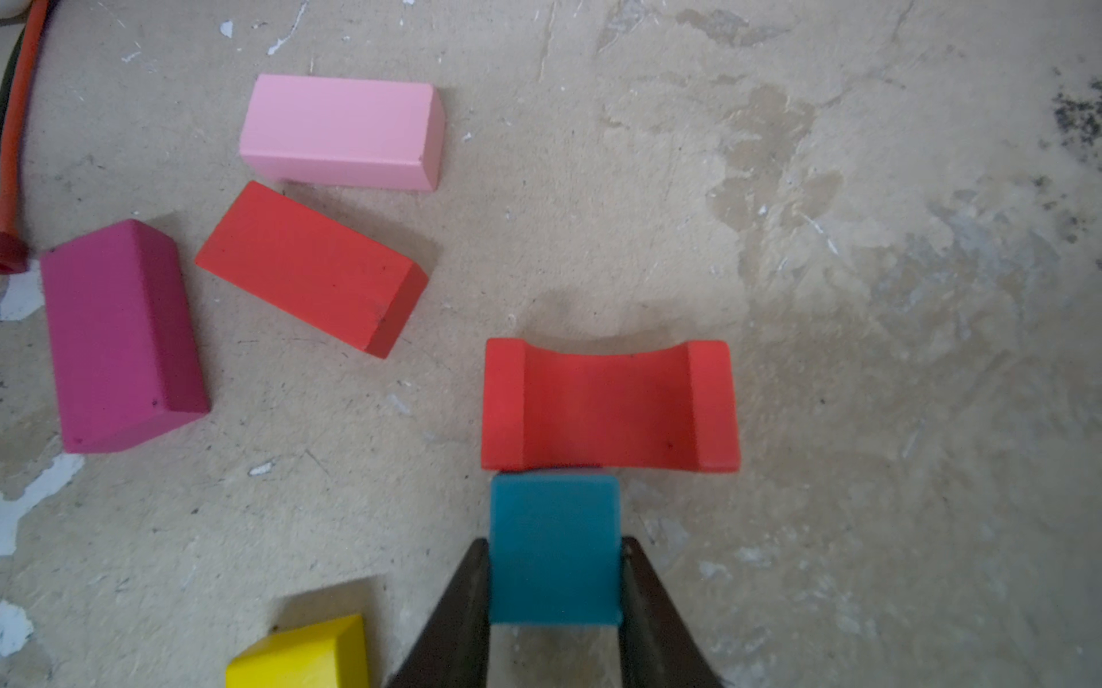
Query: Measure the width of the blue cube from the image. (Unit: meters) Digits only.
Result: 0.029
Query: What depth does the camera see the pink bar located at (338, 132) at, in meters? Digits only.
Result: 0.124
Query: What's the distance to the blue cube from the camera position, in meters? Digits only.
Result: 0.086
